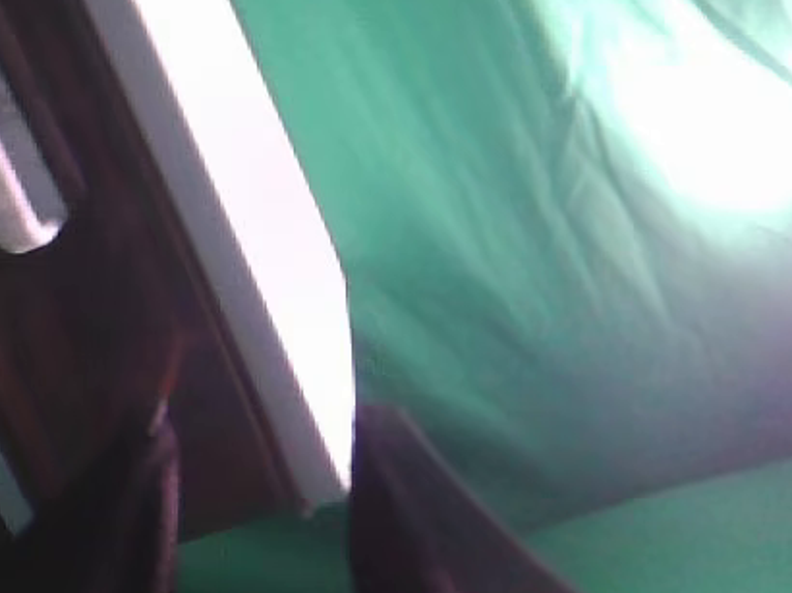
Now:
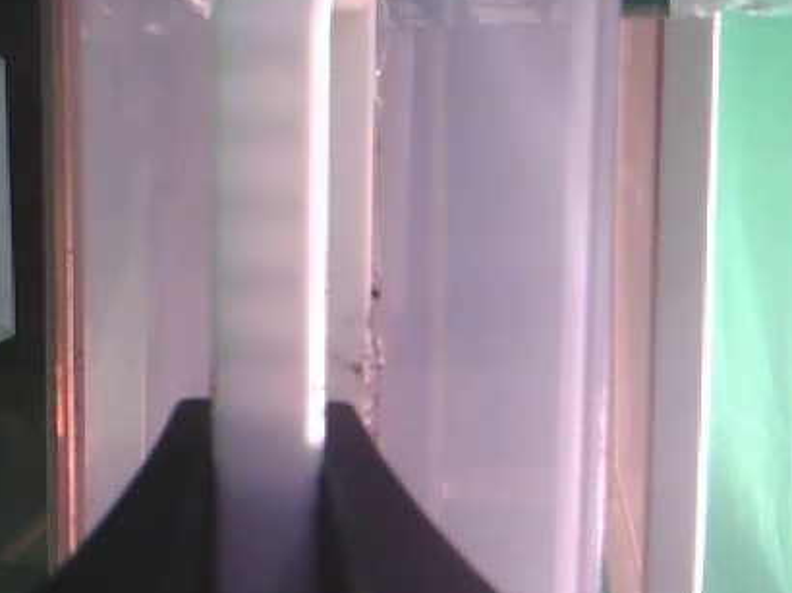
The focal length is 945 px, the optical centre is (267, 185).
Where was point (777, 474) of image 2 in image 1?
[456, 200]
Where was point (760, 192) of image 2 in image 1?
out of view
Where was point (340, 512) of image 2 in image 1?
on the gripper
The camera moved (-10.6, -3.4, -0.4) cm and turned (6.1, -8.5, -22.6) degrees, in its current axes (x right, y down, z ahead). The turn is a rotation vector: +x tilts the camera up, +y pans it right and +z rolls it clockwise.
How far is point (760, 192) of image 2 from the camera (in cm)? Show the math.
In image 1: out of view, so can't triangulate
Depth by eye ≈ 46.6 cm
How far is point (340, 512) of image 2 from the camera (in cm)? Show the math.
In image 1: it moves with the camera, so can't triangulate
Depth by eye ≈ 8.8 cm
